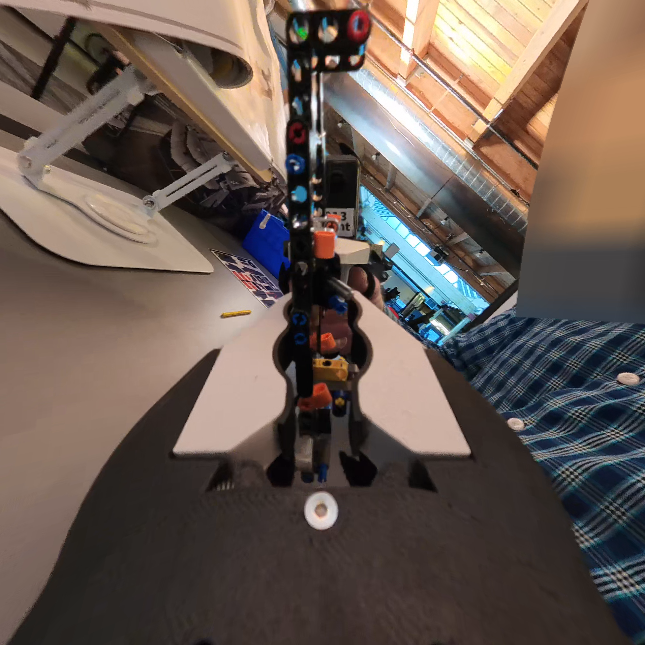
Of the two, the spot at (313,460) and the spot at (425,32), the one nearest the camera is the spot at (313,460).
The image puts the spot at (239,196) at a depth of 61.6 centimeters.
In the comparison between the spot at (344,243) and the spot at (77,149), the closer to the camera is the spot at (344,243).
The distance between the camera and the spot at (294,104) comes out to 8.2 centimeters.
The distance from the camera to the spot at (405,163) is 411.7 centimeters.
